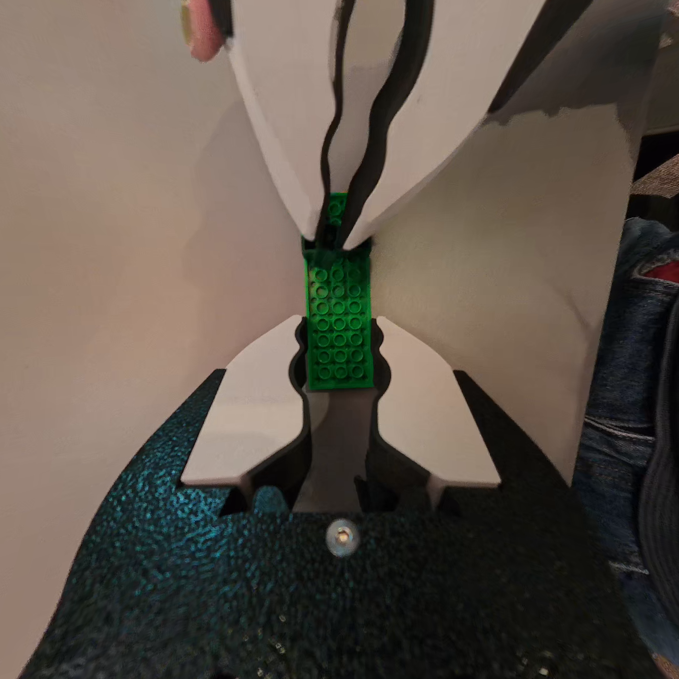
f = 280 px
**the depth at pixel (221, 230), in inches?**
6.2 inches

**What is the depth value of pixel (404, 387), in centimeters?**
8.7 centimeters

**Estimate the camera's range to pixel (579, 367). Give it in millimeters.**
160 millimeters

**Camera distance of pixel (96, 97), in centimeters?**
16.4 centimeters

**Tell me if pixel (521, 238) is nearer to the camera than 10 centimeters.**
no

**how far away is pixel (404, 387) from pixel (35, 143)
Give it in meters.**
0.235 meters

